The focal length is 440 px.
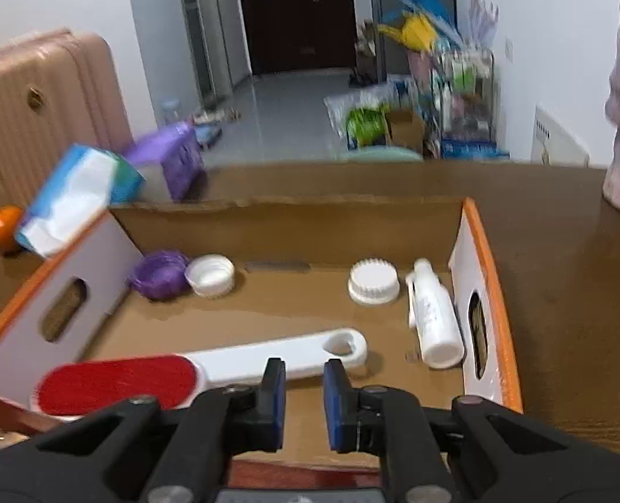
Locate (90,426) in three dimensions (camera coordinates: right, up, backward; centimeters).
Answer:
(-4.4, -3.5, -7.5)

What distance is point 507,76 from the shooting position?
159.3 centimetres

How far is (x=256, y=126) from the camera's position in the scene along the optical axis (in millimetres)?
3277

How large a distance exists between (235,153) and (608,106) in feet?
8.628

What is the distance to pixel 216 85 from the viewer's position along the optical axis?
3.899 m

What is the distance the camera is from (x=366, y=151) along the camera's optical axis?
2207 mm

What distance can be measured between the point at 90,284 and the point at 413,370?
0.274 metres

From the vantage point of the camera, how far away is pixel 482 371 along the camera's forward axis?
0.229 m

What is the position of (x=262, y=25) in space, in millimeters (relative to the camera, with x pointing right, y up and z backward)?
(-506, 2456, -4291)

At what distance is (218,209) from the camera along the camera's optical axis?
0.373 metres

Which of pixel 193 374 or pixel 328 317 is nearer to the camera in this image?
pixel 193 374

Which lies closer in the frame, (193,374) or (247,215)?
(193,374)

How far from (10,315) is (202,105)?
3.621 m

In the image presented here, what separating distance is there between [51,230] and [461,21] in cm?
267.9

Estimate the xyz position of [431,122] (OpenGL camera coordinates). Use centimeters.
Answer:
(61.6, 65.8, -210.1)

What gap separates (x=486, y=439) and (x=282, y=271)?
12.77 inches

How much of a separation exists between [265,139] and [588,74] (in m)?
2.370

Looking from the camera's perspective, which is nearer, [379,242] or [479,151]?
[379,242]

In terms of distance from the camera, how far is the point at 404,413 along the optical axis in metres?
0.086

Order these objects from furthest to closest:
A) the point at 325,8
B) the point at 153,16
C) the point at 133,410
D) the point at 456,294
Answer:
1. the point at 325,8
2. the point at 153,16
3. the point at 456,294
4. the point at 133,410

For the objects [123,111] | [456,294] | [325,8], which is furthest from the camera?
[325,8]

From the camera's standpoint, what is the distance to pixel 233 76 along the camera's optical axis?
420.2 centimetres

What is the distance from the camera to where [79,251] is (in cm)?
34.3
